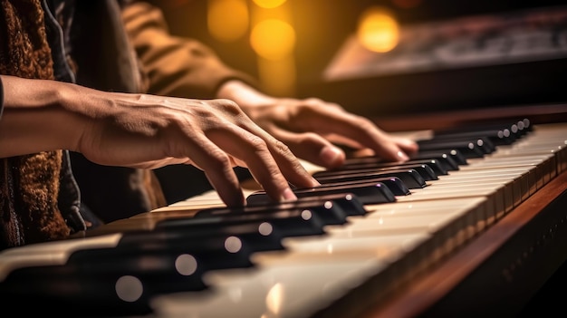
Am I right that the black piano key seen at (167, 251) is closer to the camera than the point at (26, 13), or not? yes
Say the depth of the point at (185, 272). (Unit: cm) 62.7cm
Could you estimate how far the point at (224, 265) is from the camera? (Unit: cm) 65.1cm
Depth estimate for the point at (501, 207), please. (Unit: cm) 78.0cm
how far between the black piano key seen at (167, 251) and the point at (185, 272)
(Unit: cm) 4.2cm
